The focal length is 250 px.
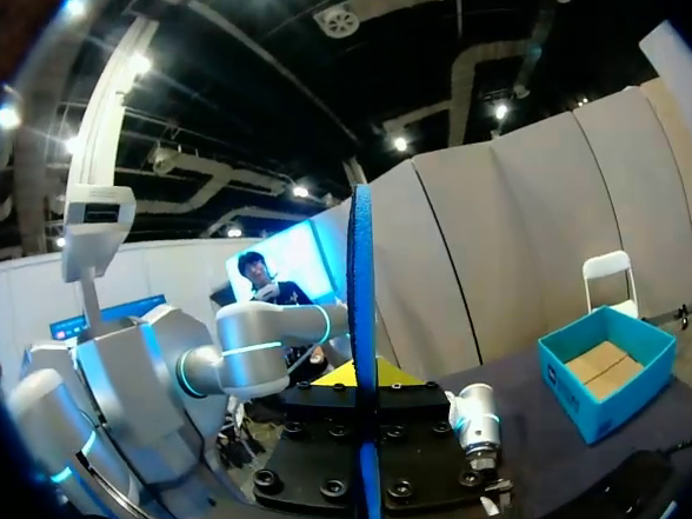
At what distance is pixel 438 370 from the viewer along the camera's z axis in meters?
1.773

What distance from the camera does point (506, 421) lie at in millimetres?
459

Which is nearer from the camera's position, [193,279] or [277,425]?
[277,425]

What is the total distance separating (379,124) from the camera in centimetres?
421.7

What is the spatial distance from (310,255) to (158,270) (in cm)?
200.1

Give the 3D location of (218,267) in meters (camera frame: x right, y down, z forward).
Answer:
(-1.897, 0.106, 3.329)

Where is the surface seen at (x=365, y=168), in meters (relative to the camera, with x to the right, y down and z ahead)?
(0.401, -2.005, 5.214)

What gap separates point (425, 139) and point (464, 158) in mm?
3691

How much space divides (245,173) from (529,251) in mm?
4606

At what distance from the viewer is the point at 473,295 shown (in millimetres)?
1511

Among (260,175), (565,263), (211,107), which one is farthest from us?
(260,175)

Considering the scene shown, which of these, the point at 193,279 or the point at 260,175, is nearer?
the point at 193,279

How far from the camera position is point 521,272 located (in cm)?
147.1

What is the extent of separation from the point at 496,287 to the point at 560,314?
674 mm

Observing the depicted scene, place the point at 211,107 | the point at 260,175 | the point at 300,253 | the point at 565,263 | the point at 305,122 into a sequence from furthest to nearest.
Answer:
the point at 260,175
the point at 305,122
the point at 211,107
the point at 300,253
the point at 565,263

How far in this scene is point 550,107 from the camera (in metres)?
2.877

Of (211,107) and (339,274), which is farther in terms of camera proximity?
(211,107)

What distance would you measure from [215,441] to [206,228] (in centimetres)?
496.8

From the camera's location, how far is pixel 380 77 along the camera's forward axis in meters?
3.141

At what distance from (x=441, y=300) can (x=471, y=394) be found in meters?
1.218

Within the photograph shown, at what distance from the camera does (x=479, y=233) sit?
1514mm

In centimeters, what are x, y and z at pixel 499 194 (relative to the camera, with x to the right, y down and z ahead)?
(110.2, -48.6, 150.8)

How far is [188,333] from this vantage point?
0.542 meters
